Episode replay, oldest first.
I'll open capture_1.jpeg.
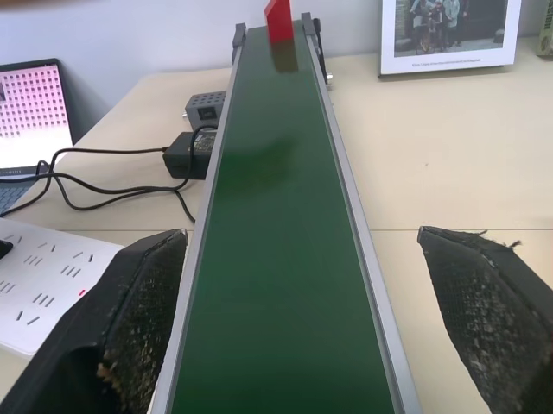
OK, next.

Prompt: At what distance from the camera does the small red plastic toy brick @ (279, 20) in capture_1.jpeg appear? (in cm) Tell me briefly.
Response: The camera is 47.3 cm from the small red plastic toy brick @ (279, 20) in capture_1.jpeg.

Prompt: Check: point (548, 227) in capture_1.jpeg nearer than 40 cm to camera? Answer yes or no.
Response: Yes

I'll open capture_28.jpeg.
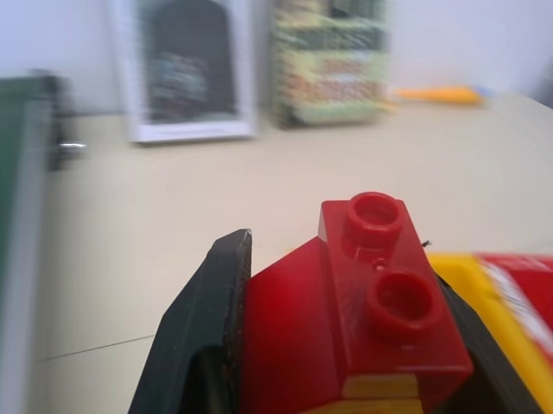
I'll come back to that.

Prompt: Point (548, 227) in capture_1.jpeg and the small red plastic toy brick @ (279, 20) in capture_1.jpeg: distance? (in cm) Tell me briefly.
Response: It's about 40.7 cm.

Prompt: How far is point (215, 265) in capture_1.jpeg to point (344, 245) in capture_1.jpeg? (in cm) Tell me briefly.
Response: roughly 6.8 cm

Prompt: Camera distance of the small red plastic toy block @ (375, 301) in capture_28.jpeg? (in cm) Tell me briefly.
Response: It's about 5.9 cm away.

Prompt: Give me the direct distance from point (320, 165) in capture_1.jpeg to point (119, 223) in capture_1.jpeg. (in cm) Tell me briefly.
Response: That's roughly 22.3 cm.

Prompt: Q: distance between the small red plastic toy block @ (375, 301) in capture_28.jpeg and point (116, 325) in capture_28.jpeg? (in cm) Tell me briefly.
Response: Approximately 23.9 cm.

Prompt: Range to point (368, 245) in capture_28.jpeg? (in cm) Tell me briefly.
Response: Point (368, 245) in capture_28.jpeg sits about 6.9 cm away.

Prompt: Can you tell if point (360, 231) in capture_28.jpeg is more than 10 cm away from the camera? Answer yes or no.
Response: No

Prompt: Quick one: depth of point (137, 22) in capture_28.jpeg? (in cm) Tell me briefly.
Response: Close to 41.8 cm.

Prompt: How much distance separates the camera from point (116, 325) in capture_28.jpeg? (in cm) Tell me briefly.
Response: Point (116, 325) in capture_28.jpeg sits about 24.5 cm away.

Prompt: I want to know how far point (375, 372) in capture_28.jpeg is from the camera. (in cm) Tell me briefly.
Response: 5.6 cm, roughly.

